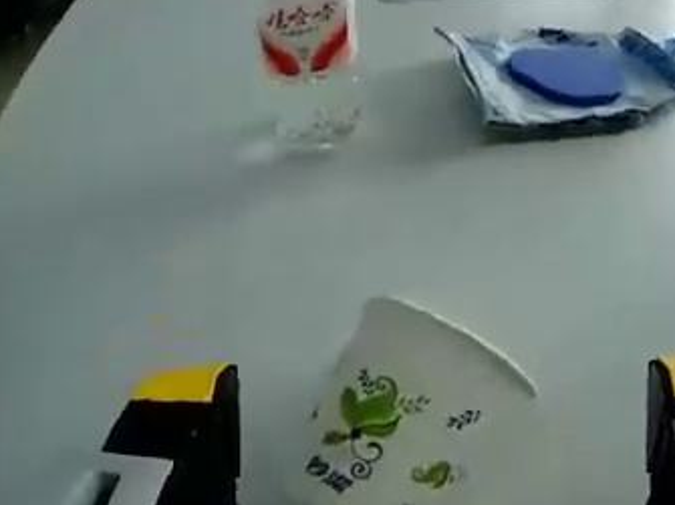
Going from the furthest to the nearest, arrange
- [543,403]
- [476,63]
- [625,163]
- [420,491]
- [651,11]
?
1. [651,11]
2. [476,63]
3. [625,163]
4. [543,403]
5. [420,491]

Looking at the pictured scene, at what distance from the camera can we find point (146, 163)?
0.283 metres

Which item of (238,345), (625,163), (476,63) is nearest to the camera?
(238,345)

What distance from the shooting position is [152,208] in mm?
262

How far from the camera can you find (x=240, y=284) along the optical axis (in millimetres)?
227

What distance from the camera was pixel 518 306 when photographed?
200mm

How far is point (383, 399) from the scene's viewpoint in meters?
0.129

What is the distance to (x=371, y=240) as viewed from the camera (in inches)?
9.10

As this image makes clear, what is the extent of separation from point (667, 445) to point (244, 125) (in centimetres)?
29.4

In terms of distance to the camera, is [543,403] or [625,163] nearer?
[543,403]

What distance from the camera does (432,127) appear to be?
0.269 meters

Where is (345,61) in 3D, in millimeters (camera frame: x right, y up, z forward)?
(1, 101, 211)

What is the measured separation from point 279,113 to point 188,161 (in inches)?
3.14

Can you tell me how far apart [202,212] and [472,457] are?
0.201m

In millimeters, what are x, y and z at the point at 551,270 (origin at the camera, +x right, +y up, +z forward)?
(112, -12, 207)

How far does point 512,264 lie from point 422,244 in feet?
0.164

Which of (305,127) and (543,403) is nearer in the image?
(543,403)

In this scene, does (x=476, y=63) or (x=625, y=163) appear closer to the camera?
(x=625, y=163)

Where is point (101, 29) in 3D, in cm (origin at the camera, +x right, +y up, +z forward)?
(-31.2, 24.8, 41.7)

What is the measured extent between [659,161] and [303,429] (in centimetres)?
28.5

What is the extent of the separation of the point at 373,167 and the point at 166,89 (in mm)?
205

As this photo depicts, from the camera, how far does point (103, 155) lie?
0.294m

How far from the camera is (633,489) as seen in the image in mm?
141
